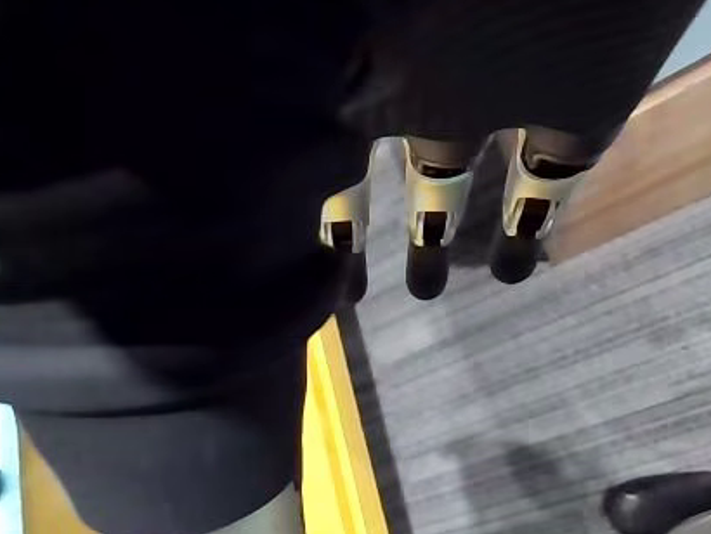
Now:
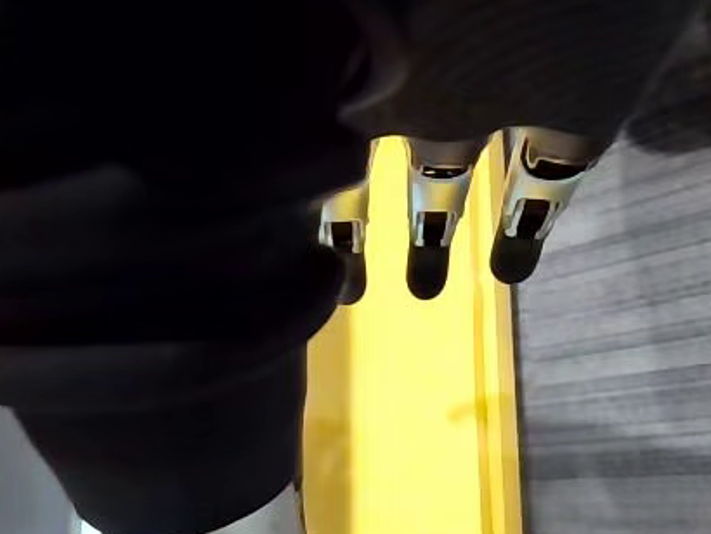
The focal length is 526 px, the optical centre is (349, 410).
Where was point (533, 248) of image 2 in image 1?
on the gripper
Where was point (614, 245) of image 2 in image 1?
[448, 347]
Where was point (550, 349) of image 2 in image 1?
[416, 446]
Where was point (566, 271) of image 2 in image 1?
[415, 374]
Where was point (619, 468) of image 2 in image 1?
out of view
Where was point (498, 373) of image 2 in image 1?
[357, 498]
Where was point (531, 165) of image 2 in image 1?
on the gripper
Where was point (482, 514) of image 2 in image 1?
out of view
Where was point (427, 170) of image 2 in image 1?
on the gripper
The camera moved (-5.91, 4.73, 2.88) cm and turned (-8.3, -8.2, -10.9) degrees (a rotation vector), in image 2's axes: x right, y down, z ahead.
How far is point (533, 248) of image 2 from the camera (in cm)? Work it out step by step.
Same point in image 1: it moves with the camera, so can't triangulate
Depth by eye ≈ 16.1 cm
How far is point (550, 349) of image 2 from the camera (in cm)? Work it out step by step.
Same point in image 1: (416, 446)
Lens distortion: small
With the camera's turn undone = (416, 446) rotated by (8.3, 8.2, 10.9) degrees = (493, 390)
Shift in x = 493 − 550 = -57 px
Pixels from centre = 493 − 349 = 144 px
Depth = (focal length × move right − pixels from centre × move ahead) ÷ shift = (526 × (-5.91) − 144 × 2.88) ÷ (-57) = (-3108.66 − 414.72) ÷ (-57) = -3523.38 ÷ (-57) = 61.8 cm
